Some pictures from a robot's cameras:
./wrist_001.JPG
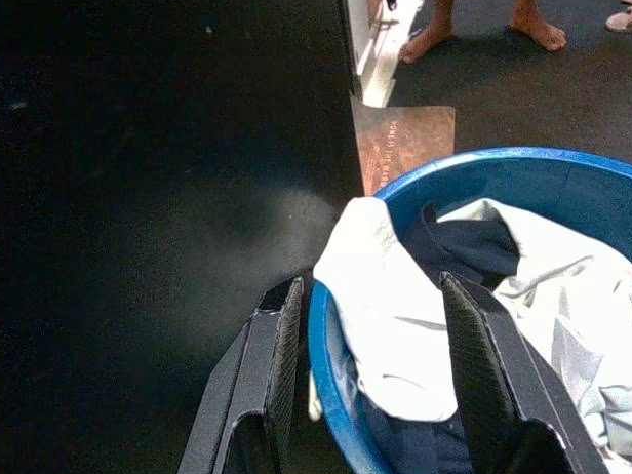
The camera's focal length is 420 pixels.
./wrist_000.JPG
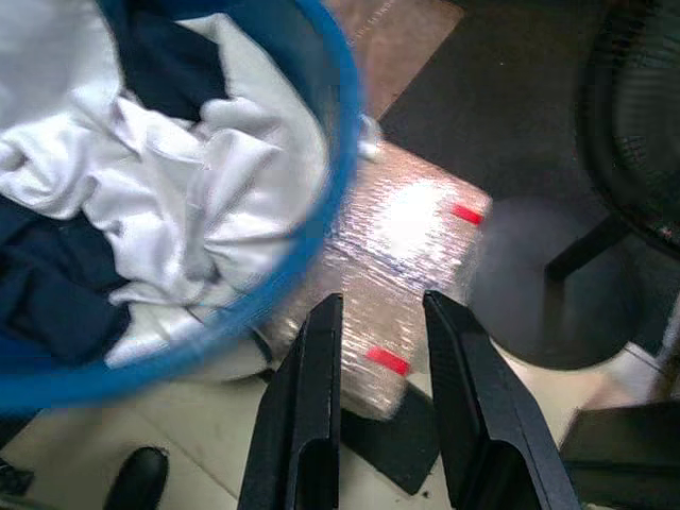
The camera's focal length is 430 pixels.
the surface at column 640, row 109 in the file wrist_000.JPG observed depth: 42.0 cm.
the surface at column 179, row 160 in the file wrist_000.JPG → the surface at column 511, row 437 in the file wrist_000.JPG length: 30.8 cm.
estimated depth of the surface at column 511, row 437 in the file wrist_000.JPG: 6.8 cm.
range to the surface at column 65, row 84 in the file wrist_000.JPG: 30.5 cm.
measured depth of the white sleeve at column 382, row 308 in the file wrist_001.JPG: 35.1 cm.
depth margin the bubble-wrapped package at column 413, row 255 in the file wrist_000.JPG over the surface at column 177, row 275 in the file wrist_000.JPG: 22.7 cm.
